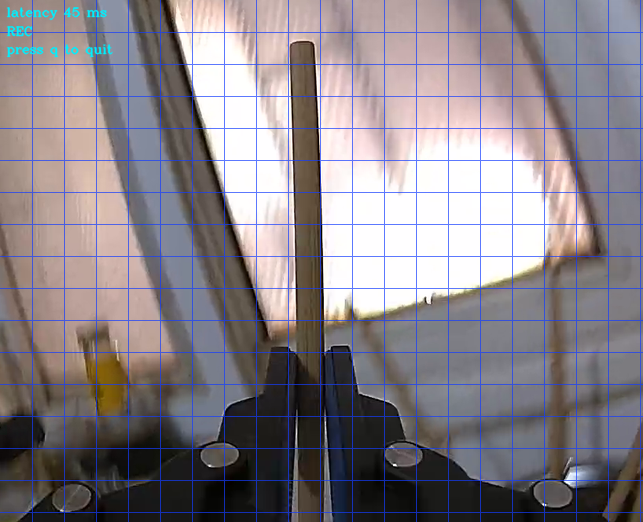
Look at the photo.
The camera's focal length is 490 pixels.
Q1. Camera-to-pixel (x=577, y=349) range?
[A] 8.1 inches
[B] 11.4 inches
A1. B

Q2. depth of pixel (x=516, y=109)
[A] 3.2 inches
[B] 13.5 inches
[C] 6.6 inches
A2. B

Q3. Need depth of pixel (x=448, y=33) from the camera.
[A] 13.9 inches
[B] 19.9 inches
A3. A

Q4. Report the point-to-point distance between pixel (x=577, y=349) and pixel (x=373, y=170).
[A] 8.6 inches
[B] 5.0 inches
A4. A

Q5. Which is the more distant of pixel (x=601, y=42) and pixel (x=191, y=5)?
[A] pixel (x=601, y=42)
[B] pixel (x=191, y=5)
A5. B

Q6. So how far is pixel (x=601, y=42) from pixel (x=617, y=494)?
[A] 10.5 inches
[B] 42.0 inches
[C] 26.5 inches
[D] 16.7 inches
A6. A

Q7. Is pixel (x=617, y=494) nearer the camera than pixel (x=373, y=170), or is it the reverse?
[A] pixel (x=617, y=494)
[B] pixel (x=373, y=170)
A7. A

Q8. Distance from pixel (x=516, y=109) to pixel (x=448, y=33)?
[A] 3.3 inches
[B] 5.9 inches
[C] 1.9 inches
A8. A

